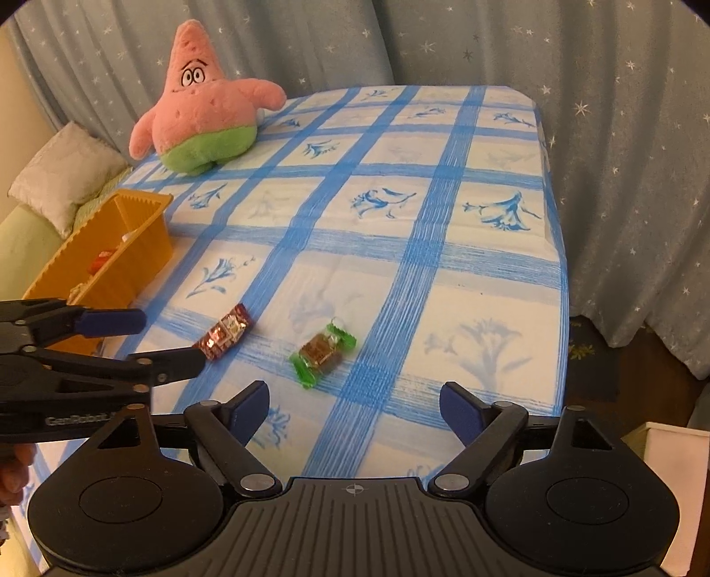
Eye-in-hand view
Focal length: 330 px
estimated depth of point (354, 150) (inches) ... 14.5
camera distance point (465, 111) minus point (502, 152) (inches) ... 3.4
dist point (596, 426) to point (502, 152) (inches) ... 12.7
point (628, 229) depth estimate (inches) ... 22.9
point (596, 426) range from camera (inches) ... 2.7
measured depth of point (605, 278) (inches) ... 28.7
